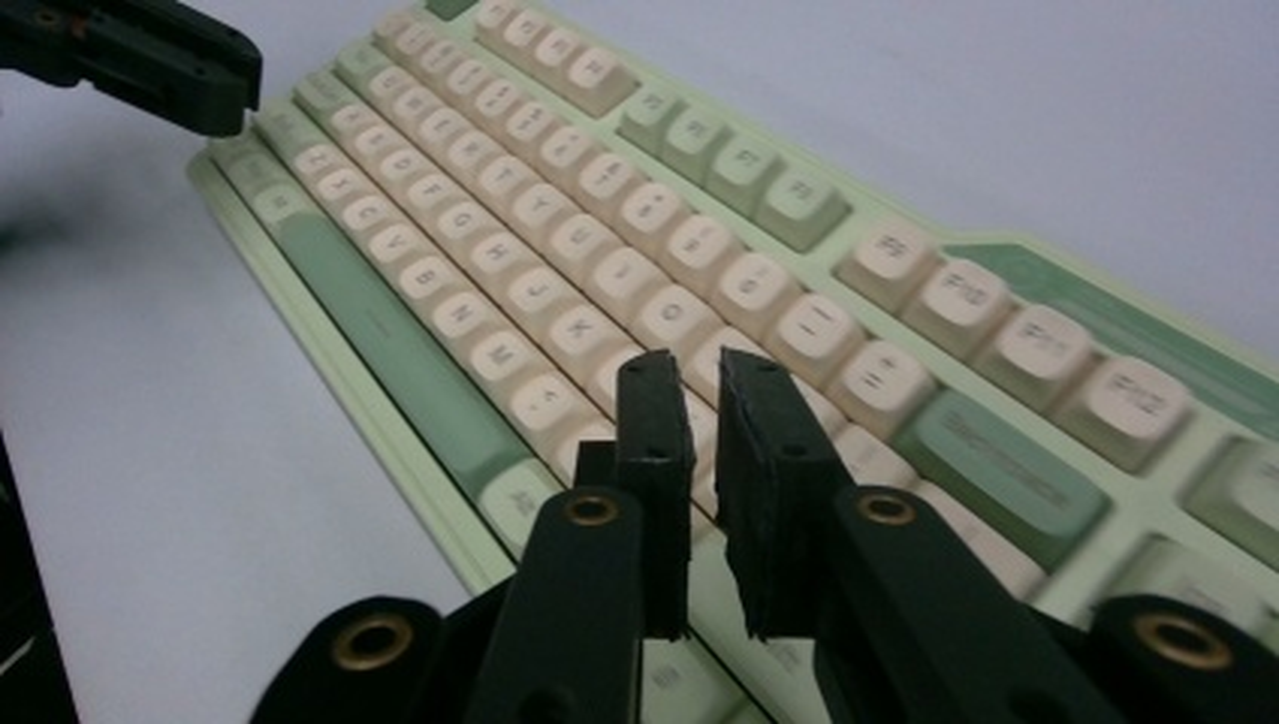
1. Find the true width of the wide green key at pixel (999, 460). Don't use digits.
two centimetres
